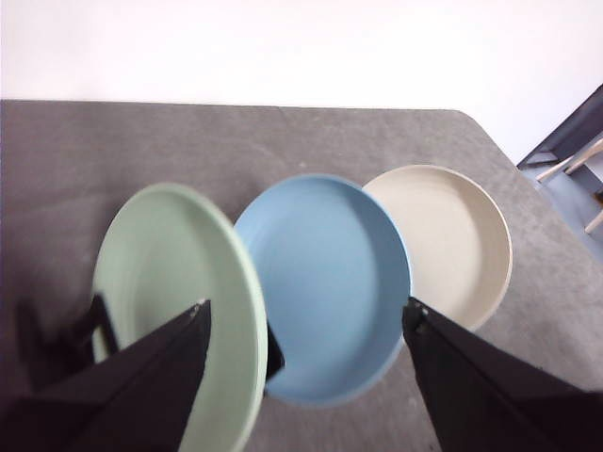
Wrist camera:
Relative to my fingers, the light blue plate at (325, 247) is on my right.
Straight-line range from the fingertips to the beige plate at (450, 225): 40.5 centimetres.
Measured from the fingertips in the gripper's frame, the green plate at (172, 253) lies 10.6 centimetres to the left, 6.6 centimetres down and 19.2 centimetres forward.
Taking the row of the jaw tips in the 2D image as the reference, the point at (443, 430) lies below it.
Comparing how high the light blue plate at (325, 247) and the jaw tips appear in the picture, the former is higher.
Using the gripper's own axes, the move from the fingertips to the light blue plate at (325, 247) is 1.6 centimetres to the right, 9.0 centimetres down and 26.2 centimetres forward.
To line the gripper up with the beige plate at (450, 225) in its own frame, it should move 16.6 centimetres to the right and 10.2 centimetres down.
